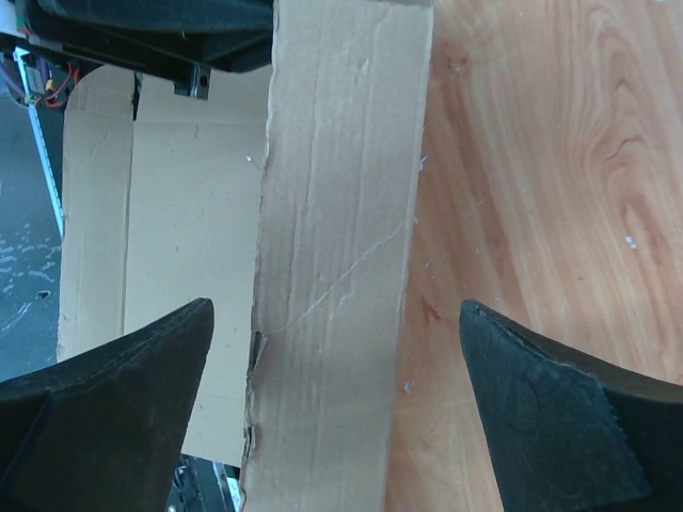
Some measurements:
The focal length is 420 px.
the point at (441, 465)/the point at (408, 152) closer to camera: The point at (408, 152).
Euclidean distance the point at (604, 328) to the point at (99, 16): 0.35 meters.
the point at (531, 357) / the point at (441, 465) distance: 0.28 meters.
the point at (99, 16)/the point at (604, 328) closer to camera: The point at (99, 16).
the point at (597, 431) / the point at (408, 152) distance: 0.11 meters.
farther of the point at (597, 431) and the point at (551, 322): The point at (551, 322).
